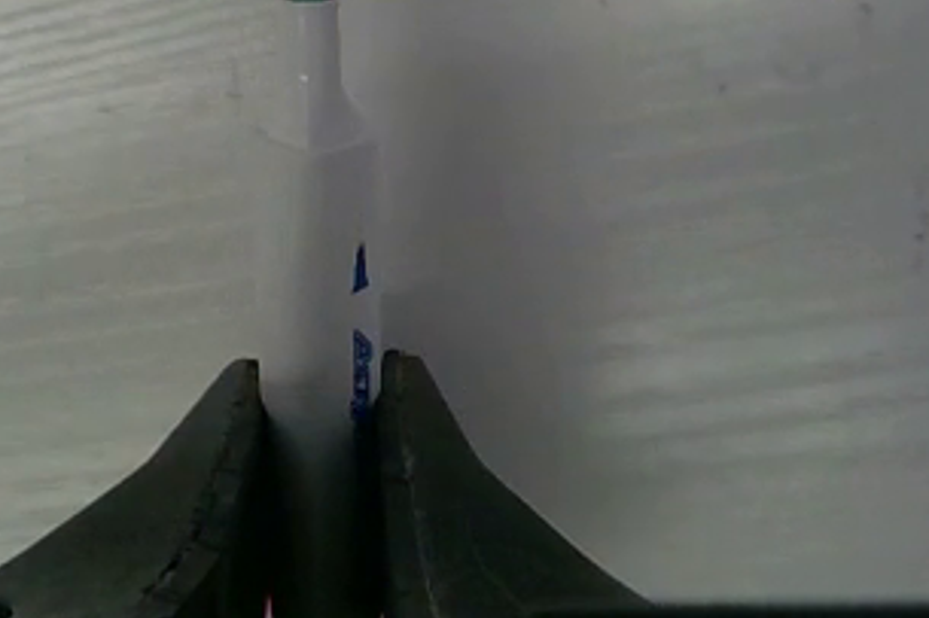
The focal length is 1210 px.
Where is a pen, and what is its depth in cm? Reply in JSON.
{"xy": [321, 153], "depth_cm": 12.3}
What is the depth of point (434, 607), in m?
0.075
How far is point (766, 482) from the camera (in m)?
0.152
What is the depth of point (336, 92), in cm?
12.5
